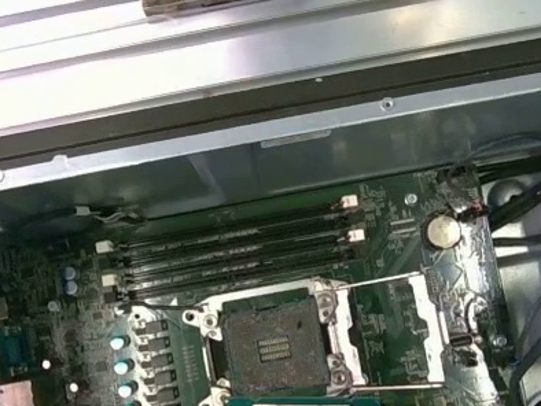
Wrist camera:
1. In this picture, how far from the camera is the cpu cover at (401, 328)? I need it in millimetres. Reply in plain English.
It's roughly 323 millimetres from the lens.
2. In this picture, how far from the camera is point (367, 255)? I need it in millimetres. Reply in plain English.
It's roughly 330 millimetres from the lens.
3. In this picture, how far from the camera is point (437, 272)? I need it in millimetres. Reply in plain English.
It's roughly 329 millimetres from the lens.
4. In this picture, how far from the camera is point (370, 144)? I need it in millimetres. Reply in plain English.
It's roughly 263 millimetres from the lens.
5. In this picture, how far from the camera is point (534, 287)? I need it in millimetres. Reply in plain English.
It's roughly 339 millimetres from the lens.
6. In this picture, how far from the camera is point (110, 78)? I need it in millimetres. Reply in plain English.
It's roughly 377 millimetres from the lens.
